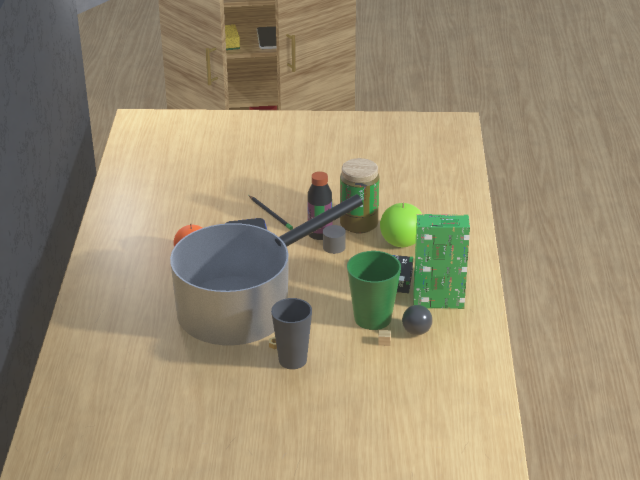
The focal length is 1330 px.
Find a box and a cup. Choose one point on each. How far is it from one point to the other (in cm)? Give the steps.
Box: at (441, 260), depth ≈ 225.5 cm
Cup: at (373, 287), depth ≈ 219.9 cm
Difference across the image ≈ 12.6 cm
Depth difference = 225.5 - 219.9 = 5.6 cm
Distance = √(difference across the image² + depth difference²) = √(12.6² + 5.6²) = 13.8 cm
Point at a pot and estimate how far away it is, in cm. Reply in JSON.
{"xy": [237, 269], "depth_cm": 238.1}
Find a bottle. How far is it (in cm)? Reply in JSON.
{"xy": [318, 200], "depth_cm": 243.8}
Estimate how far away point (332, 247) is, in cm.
244.4
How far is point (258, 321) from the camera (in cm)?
222.2
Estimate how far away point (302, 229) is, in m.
2.303
